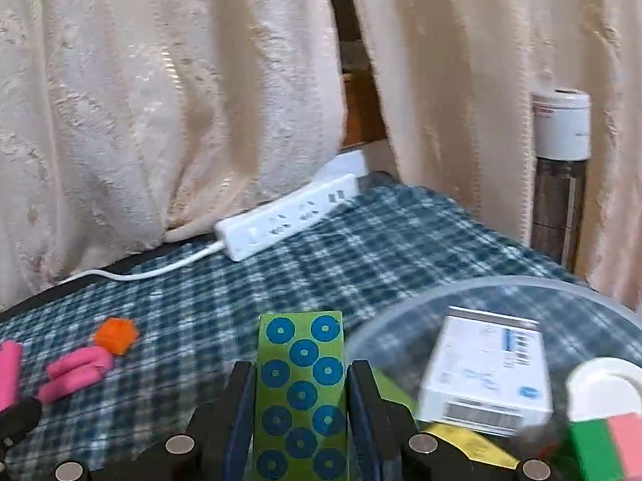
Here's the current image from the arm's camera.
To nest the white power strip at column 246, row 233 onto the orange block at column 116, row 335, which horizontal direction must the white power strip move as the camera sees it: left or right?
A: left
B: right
A

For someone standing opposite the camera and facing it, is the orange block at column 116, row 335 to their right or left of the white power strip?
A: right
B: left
A

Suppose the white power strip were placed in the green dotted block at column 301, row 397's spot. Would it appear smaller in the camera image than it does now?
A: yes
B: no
B

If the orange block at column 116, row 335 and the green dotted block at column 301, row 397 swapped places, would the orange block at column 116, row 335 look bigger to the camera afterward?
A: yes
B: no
A

